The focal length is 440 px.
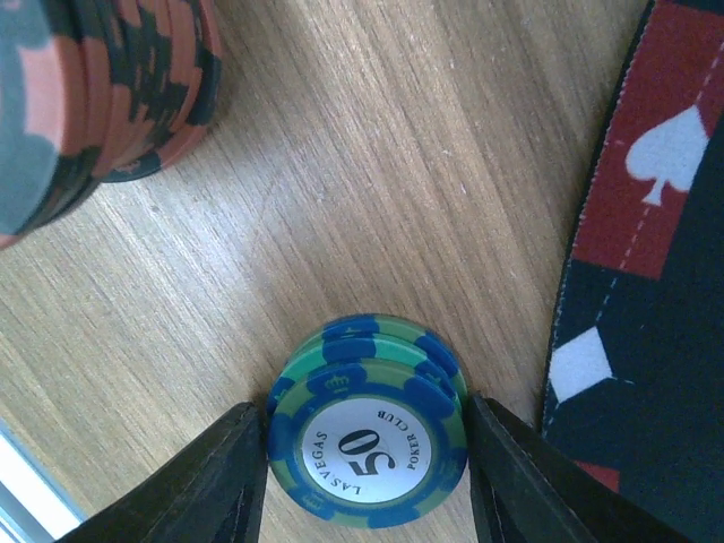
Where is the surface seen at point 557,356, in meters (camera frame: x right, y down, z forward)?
(0.038, 0.017, 0.087)

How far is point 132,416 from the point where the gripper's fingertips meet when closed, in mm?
53

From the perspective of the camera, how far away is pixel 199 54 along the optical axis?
6.4cm

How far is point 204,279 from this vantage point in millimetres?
88

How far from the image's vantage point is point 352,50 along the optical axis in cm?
7.4

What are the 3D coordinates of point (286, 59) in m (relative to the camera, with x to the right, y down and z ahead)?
(-0.013, -0.036, 0.075)

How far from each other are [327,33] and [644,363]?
8.6 cm

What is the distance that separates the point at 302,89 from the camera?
0.076 m

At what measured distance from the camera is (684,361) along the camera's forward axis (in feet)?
0.283

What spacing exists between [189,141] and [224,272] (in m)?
0.027

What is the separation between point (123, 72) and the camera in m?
0.047

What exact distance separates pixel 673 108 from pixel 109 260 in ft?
0.348

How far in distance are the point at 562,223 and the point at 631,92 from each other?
0.078ft

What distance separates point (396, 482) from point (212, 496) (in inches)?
1.44

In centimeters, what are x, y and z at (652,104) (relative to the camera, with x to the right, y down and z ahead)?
(4.8, -2.8, 7.2)

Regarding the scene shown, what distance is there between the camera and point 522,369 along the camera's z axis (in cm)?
9.1

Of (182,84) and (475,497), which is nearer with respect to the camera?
(182,84)

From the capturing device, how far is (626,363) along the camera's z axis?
8.7 centimetres

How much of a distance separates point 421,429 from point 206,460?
0.127ft

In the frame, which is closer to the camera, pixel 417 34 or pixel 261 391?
pixel 417 34

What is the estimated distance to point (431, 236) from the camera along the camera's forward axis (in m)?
0.083

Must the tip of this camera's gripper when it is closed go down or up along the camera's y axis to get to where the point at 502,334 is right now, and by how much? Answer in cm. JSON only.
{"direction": "up", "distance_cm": 2.1}

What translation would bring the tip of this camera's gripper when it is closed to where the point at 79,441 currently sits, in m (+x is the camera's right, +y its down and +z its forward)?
(-0.066, 0.006, 0.006)

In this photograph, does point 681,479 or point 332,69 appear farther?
point 681,479

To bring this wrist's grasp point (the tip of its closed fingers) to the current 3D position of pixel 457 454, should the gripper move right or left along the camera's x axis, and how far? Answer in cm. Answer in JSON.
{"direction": "right", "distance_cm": 1.8}
